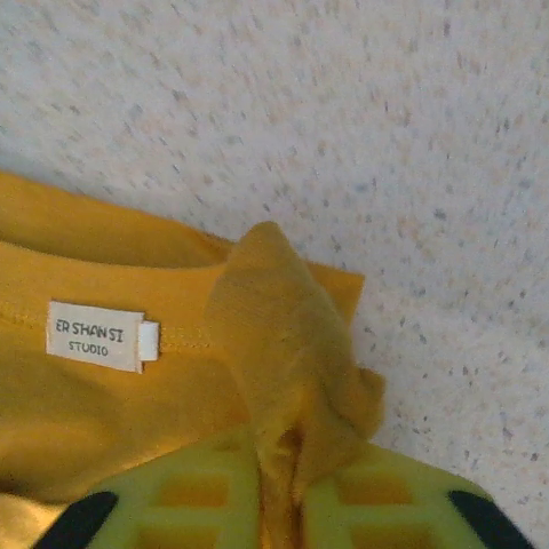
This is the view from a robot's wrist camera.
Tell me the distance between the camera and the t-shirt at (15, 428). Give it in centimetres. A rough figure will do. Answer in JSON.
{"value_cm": 14}
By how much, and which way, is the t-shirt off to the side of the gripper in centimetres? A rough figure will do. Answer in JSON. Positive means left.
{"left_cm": 8}
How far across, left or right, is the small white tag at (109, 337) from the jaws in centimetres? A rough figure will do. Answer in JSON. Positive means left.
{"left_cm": 5}
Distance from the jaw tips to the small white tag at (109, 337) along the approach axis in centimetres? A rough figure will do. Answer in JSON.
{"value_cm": 5}
